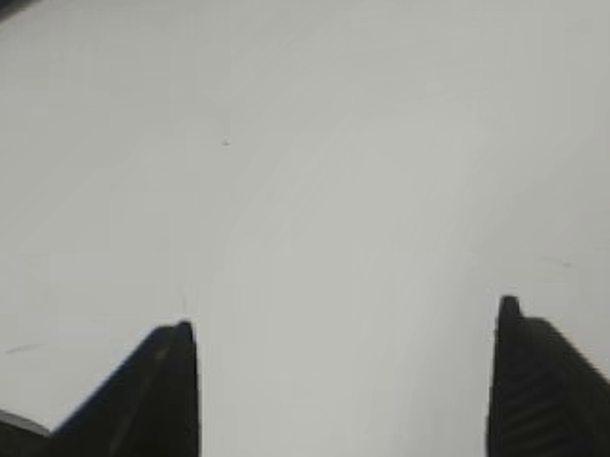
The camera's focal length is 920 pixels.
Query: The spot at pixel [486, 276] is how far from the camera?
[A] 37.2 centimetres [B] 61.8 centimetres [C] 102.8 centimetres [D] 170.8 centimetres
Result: [A]
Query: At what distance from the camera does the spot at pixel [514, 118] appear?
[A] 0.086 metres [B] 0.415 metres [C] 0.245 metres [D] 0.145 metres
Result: [B]
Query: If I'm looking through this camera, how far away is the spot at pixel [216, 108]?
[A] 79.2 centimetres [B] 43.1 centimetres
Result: [B]
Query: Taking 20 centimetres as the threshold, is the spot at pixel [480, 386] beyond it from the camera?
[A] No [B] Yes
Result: [B]
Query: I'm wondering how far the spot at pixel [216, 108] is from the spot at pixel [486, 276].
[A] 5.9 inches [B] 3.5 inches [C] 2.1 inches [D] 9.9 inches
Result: [A]
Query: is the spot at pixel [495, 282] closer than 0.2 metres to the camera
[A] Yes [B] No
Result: [B]
